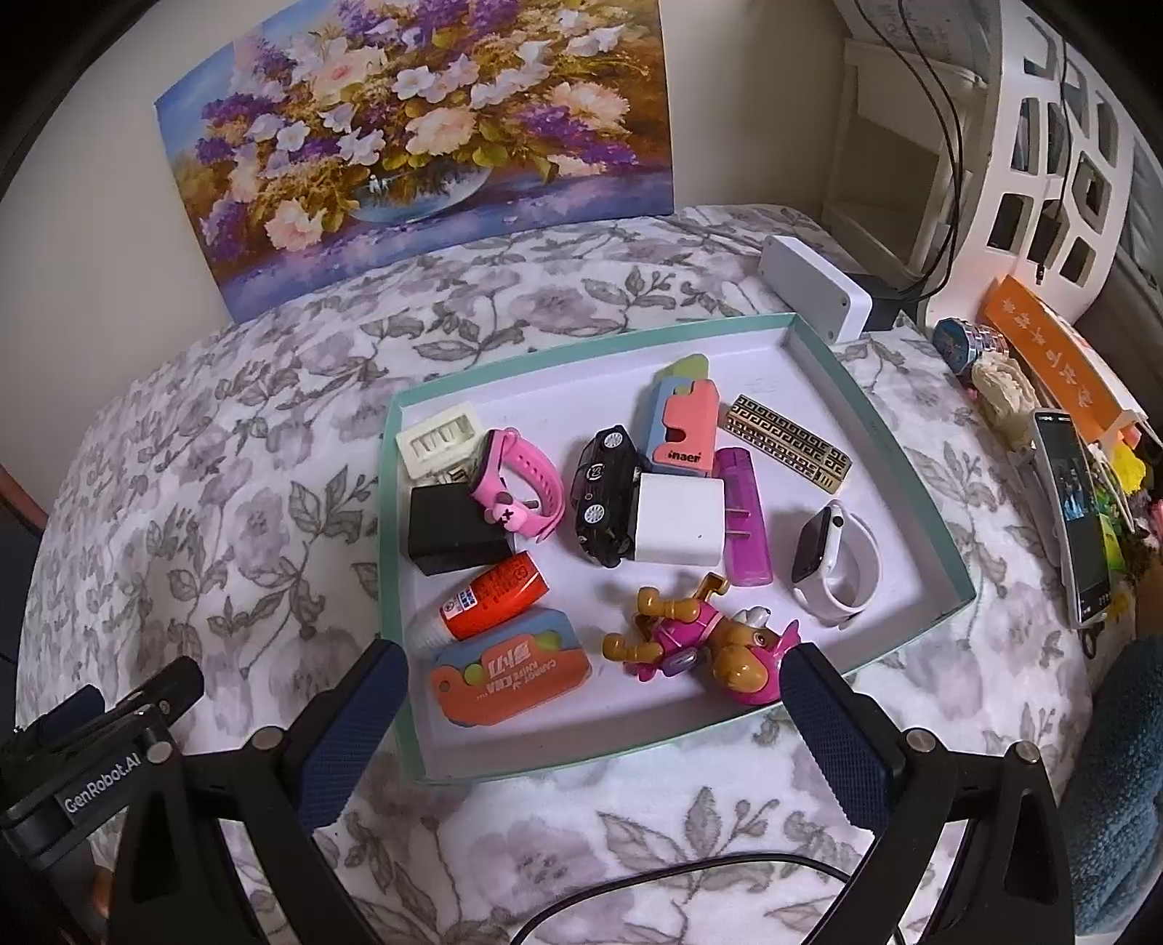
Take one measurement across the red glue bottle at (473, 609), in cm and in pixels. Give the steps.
Physical size ≈ 2.2 cm
Endpoints: (461, 589), (486, 630)
Apparent size = √((486 − 461)² + (630 − 589)²) = 48 px
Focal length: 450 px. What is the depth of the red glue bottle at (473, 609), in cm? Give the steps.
Distance = focal length × physical size / apparent size = 450 × 2.2 / 48 = 20.6 cm
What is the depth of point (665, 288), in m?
0.346
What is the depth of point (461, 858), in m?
0.158
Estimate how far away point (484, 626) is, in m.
0.199
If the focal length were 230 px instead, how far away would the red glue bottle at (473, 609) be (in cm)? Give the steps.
Distance = focal length × physical size / apparent size = 230 × 2.2 / 48 = 10.5 cm
